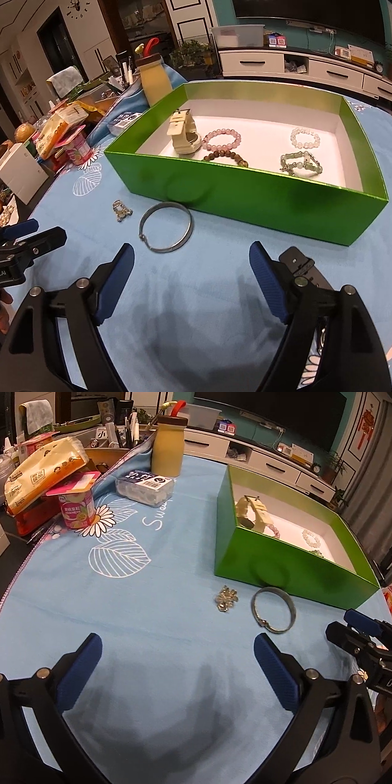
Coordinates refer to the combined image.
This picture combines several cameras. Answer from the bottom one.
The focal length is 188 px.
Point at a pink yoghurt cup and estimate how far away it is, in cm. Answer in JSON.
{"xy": [76, 508], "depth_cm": 20.6}
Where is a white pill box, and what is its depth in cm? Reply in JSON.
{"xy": [145, 487], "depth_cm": 26.2}
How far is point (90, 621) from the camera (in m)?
0.16
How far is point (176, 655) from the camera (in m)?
0.16
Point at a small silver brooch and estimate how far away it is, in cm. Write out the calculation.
Position in the image: (226, 598)
Edges: (218, 610), (233, 589)
Size in the image = sqrt((233 - 218)^2 + (610 - 589)^2) = 26 px
True size: about 2.7 cm
Distance = focal length * true size / size in the image = 188 * 2.7 / 26 = 19.5 cm
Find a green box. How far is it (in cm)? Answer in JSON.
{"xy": [283, 561], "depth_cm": 17.6}
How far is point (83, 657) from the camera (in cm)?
8.5
